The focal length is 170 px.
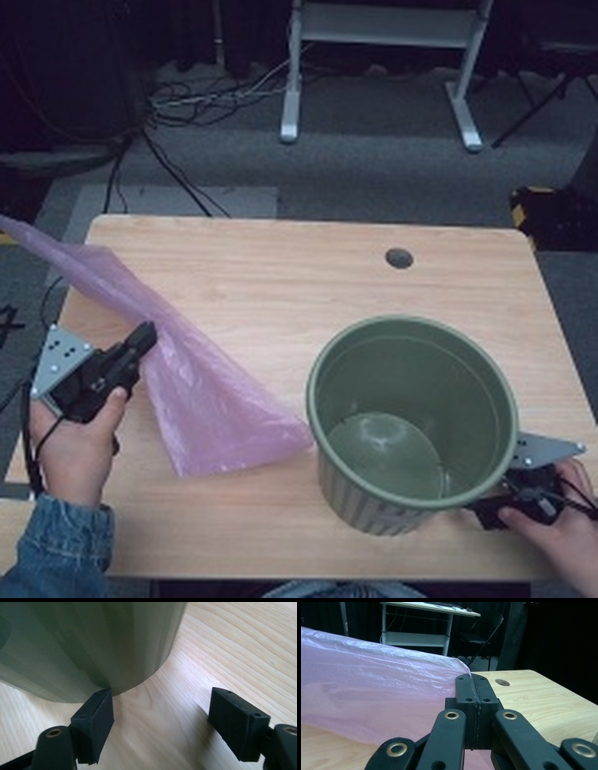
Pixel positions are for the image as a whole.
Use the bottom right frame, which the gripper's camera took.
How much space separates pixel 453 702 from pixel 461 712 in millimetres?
17

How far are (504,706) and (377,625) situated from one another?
197.0cm

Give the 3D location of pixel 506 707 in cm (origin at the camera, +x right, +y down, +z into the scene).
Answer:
(14.5, 5.3, 43.1)

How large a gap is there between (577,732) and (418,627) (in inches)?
81.13

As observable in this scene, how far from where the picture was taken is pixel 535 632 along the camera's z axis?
4.734ft

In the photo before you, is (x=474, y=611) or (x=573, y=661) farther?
(x=474, y=611)

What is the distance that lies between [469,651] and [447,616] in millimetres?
675

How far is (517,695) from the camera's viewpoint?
501mm

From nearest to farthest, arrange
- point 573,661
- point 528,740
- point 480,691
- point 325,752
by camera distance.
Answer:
1. point 528,740
2. point 480,691
3. point 325,752
4. point 573,661

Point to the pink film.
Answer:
(368,683)

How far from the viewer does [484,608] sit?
2.467 metres

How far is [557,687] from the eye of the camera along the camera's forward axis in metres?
0.611

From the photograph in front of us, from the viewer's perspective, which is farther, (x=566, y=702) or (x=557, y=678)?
(x=557, y=678)

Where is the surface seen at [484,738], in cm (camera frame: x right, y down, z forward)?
(1.8, 2.7, 8.7)

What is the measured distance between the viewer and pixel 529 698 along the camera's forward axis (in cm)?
49.7

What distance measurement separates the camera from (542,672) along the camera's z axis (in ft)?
4.559

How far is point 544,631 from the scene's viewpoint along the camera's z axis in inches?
53.30

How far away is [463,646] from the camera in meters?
2.564
